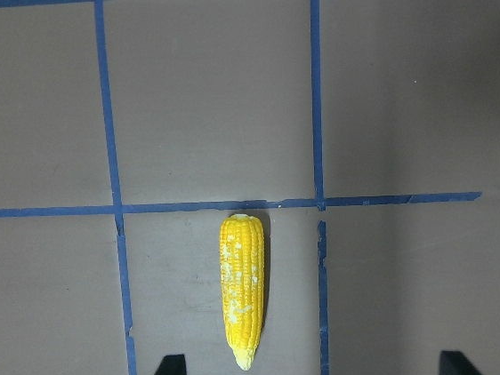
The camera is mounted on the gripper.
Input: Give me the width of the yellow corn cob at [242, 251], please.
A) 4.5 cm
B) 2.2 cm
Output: A
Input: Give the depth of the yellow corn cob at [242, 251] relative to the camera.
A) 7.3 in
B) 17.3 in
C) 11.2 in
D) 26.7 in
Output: B
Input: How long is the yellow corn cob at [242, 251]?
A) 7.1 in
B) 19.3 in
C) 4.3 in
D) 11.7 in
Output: A
